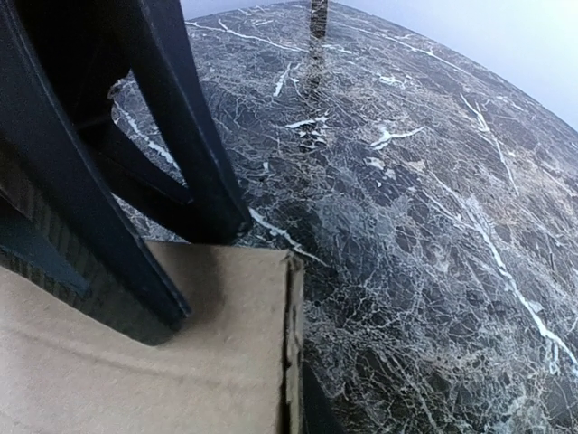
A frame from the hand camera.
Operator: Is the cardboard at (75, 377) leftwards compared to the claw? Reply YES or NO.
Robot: YES.
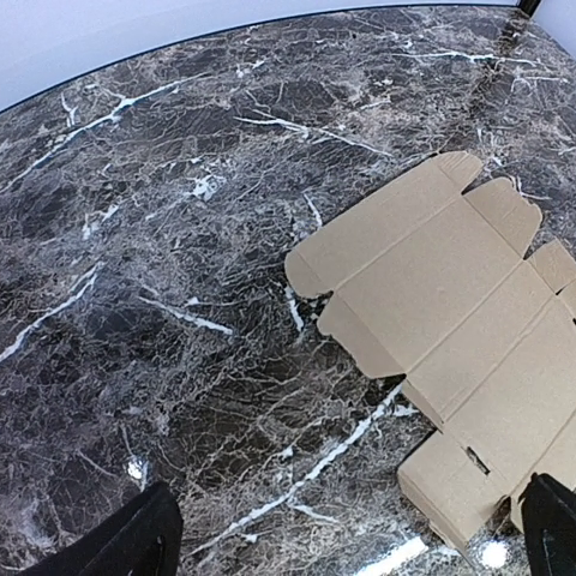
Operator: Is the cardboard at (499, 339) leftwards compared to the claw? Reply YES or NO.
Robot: NO.
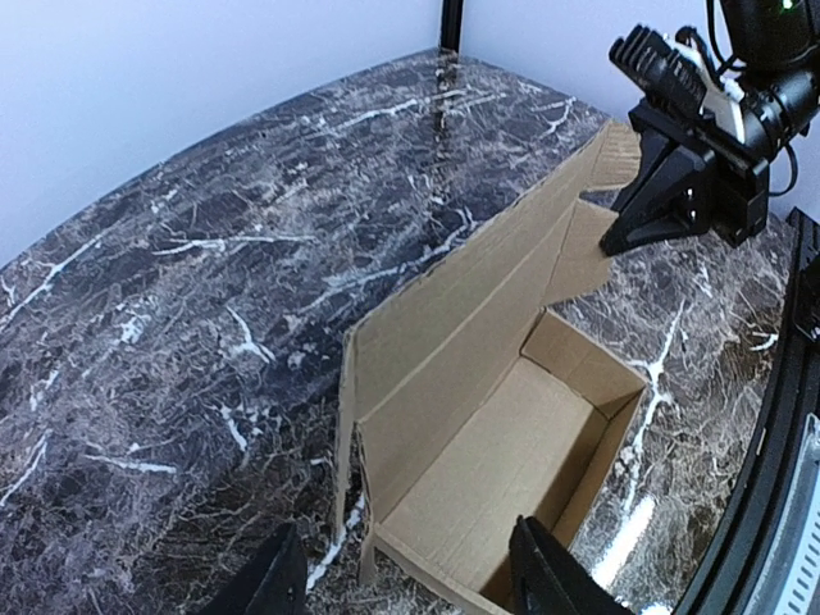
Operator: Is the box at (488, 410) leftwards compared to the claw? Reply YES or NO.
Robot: NO.
